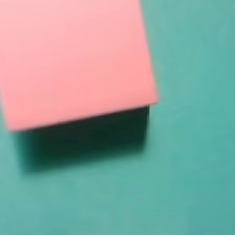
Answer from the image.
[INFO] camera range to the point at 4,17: 4.0 in.
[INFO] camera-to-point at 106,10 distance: 4.0 in.
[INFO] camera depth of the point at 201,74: 5.1 in.
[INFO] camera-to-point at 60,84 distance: 4.0 in.
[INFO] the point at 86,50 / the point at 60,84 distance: 0.3 in.
